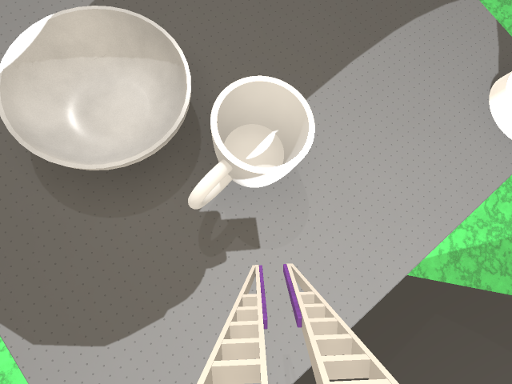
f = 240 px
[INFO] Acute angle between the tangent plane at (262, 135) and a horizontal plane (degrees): 0
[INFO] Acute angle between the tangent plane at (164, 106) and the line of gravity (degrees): 63
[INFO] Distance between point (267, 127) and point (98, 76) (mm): 158
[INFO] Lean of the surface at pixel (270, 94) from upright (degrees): 1
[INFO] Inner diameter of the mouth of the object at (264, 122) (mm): 63
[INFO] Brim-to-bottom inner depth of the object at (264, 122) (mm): 59
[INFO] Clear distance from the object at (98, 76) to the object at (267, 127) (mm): 23
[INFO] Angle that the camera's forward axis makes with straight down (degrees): 13
